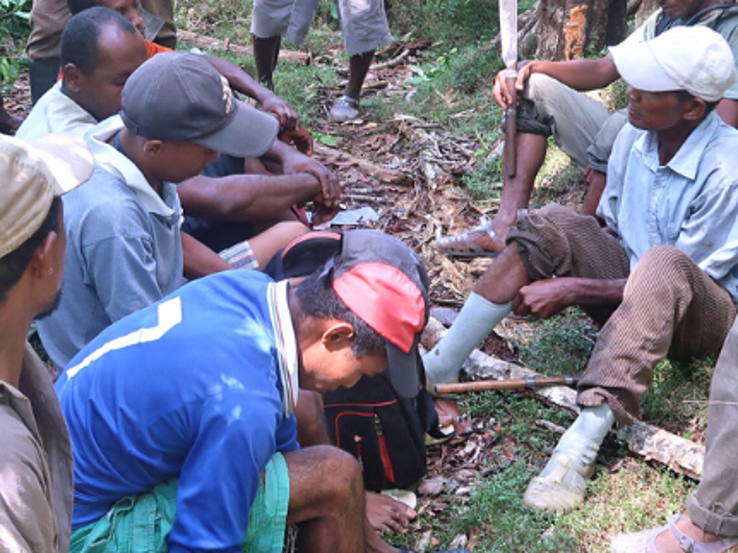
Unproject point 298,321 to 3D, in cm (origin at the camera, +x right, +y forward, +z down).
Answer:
(-17, 289, 11)

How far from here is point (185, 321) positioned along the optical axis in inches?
108

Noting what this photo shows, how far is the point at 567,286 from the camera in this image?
13.6 feet

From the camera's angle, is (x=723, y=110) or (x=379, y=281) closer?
(x=379, y=281)

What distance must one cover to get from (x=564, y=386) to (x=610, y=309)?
321 millimetres

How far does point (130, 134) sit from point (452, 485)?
5.03 feet

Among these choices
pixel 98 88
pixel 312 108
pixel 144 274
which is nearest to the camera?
pixel 144 274

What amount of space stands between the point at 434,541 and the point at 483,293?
3.00 feet

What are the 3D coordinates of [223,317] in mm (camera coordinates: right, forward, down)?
(-341, 2763, 93)

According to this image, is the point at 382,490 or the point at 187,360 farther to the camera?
the point at 382,490

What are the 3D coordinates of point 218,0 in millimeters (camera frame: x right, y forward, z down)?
(-1121, 8590, -2047)

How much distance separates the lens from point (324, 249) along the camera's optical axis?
12.2 feet

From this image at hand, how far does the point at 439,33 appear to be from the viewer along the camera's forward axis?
8.02 metres

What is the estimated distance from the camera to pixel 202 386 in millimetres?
2660

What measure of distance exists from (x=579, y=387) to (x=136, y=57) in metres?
1.86

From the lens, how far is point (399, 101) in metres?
7.03

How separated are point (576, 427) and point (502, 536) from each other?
17.6 inches

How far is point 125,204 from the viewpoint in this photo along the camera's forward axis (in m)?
3.33

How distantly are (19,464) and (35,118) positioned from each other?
230cm

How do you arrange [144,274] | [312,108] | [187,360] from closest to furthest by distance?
1. [187,360]
2. [144,274]
3. [312,108]

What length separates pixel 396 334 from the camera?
284 centimetres

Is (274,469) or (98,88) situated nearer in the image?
(274,469)

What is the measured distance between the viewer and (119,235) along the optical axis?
3.30 metres
